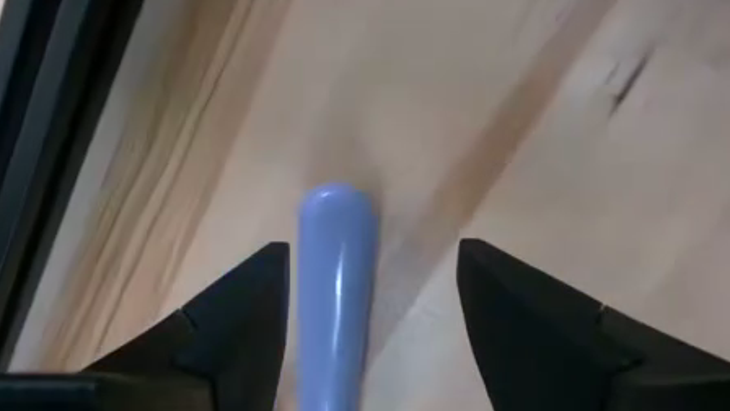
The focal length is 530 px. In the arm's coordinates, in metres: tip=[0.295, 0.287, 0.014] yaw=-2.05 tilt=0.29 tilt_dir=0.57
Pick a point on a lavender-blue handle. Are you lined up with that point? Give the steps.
Lavender-blue handle: at (338, 216)
Going straight down, the gripper lands at: (389, 248)
Error right in the image ≈ -0.011 m
Error up in the image ≈ 0.009 m
Image right, in the arm's axes = (cos(yaw), sin(yaw)) = (cos(-2.05), sin(-2.05)) = (-0.461, -0.887)
Image up, in the arm's axes = (-sin(yaw), cos(yaw)) = (0.887, -0.461)
Move = error right × image right + error up × image up = -0.011 × (-0.461, -0.887) + 0.009 × (0.887, -0.461) = (0.013, 0.006) m
Goal = tip + move = (0.295, 0.287) + (0.013, 0.006) = (0.308, 0.293) m
Length of the move = √(0.013² + 0.006²) = 0.014 m
Lined up (within 0.02 m)? 0.014 < 0.02, so yes
